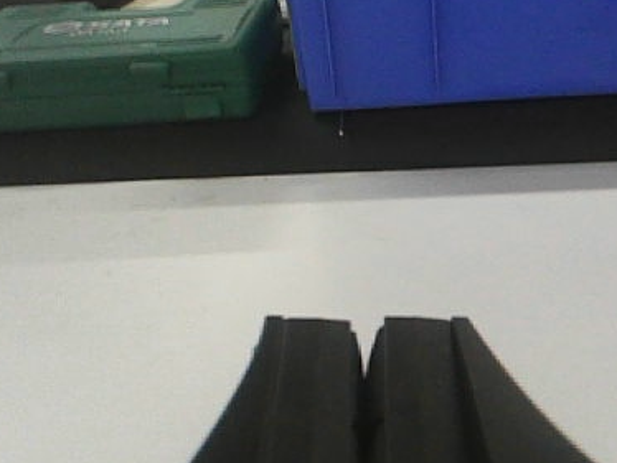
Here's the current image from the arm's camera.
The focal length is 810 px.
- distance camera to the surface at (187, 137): 79.1 cm
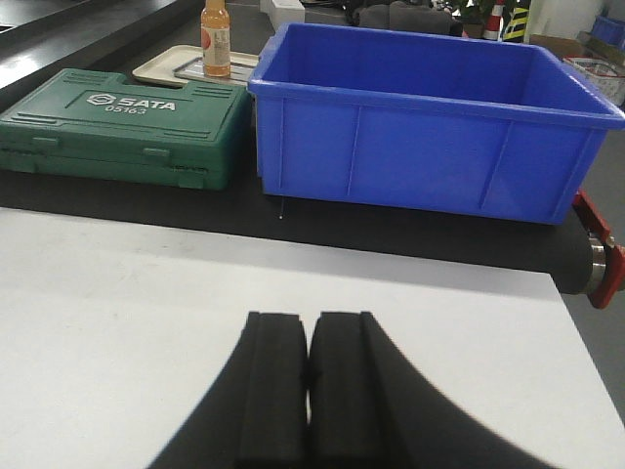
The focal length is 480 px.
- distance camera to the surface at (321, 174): 67.4 cm
